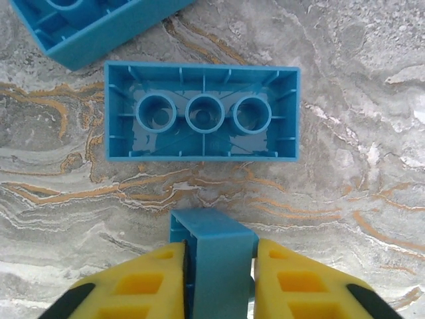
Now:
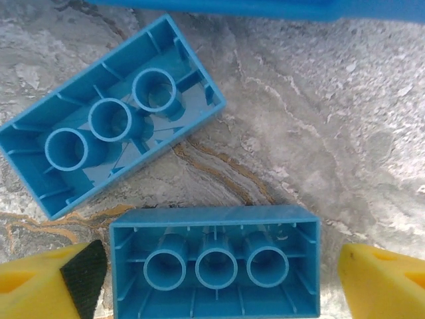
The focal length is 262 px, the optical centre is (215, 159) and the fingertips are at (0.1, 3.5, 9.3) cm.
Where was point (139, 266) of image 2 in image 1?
[128, 121]
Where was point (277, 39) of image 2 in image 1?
out of view
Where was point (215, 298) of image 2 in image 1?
[202, 141]
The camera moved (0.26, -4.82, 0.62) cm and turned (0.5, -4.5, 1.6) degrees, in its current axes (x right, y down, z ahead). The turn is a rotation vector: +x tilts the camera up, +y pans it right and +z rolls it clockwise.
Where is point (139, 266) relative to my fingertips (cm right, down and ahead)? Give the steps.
Same point in image 1: (128, 121)
Lens distortion: small
Corrected for the turn = (128, 121) rotated by (-0.5, 4.5, -1.6) degrees = (149, 126)
Shift in y = 126 - 266 = -140 px
Pixels from centre = 126 - 159 = -33 px
Depth = (focal length × move down - pixels from centre × move ahead) / shift = (262 × (-4.82) - (-33) × 0.62) / (-140) = (-1262.84 - (-20.46)) / (-140) = -1242.38 / (-140) = 8.9 cm
Right of the camera = (x - centre x) × depth / focal length = (139 - 215) × 8.9 / 262 = -2.6 cm
Down from the camera = (y - centre y) × depth / focal length = (266 - 159) × 8.9 / 262 = 3.6 cm
Offset = (right, down, depth) - fingertips = (-2.6, 3.6, 8.9) - (0.1, 3.5, 9.3) = (-2.7, 0.1, -0.4) cm
Between the fingers? maybe
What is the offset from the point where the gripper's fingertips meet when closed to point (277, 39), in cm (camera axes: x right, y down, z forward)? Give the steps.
Same point in image 1: out of view, so can't triangulate
Depth by eye ≈ 9.9 cm
Right of the camera = (x - centre x) × depth / focal length = (277 - 215) × 9.9 / 262 = 2.3 cm
Down from the camera = (y - centre y) × depth / focal length = (39 - 159) × 9.9 / 262 = -4.5 cm
Offset = (right, down, depth) - fingertips = (2.3, -4.5, 9.9) - (0.1, 3.5, 9.3) = (2.2, -8.0, 0.6) cm
Between the fingers? no
